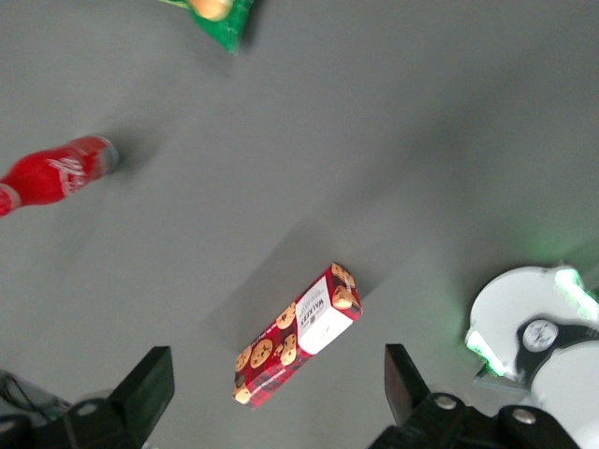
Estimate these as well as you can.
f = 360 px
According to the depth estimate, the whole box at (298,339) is 49 cm from the camera.
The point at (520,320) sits 50 cm from the camera.
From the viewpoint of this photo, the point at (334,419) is 69 cm away.
